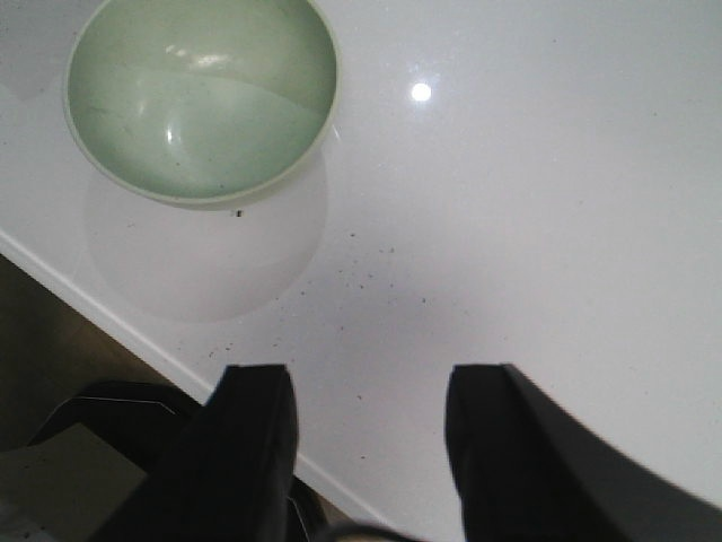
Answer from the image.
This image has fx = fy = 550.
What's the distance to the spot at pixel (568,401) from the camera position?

As far as I can tell, the spot at pixel (568,401) is 28.9 cm from the camera.

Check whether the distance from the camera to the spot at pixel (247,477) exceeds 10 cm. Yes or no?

No

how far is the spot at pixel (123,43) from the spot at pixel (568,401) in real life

From the spot at pixel (568,401) to the spot at pixel (123,43) it is 29.5 cm.

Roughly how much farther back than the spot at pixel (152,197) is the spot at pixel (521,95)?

The additional distance from the camera to the spot at pixel (521,95), beyond the spot at pixel (152,197), is 9.2 cm.

